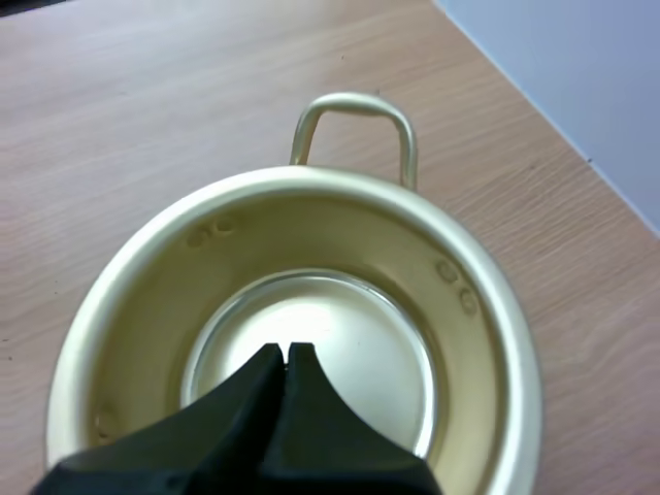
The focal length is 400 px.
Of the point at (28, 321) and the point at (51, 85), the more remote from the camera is the point at (51, 85).
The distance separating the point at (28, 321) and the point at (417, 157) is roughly 0.248m.
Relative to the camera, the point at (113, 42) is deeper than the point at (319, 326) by 0.129m.
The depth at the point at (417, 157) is 0.262m.
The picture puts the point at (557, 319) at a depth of 0.210m.
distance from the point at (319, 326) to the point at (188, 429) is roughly 0.134m
